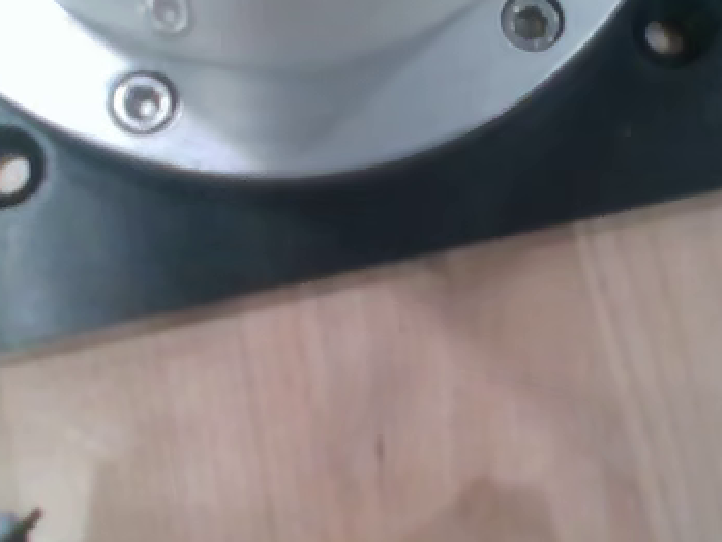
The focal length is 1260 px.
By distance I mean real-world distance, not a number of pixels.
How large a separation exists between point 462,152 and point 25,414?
72mm

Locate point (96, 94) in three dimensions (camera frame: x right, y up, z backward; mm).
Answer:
(-34, 23, -164)

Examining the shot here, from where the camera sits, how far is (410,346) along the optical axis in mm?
184

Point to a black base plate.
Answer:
(389, 216)

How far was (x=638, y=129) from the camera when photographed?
7.20 inches

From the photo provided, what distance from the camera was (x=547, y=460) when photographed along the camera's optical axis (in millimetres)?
182

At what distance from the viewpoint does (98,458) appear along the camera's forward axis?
183 millimetres

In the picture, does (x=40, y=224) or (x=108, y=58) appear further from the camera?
(x=40, y=224)

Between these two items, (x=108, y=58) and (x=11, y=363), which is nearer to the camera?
(x=108, y=58)

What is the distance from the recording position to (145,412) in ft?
0.602

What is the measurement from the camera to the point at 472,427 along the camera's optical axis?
0.600 ft

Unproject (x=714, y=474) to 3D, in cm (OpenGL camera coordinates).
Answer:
(5.1, -2.9, -18.2)

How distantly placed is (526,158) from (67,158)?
0.060 metres

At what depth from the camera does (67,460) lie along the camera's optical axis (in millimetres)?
183

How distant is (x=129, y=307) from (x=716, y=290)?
0.279 ft

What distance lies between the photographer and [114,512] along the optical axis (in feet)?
0.598

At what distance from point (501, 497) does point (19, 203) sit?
3.16 inches

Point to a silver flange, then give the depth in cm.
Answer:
[288, 17], 11.7 cm
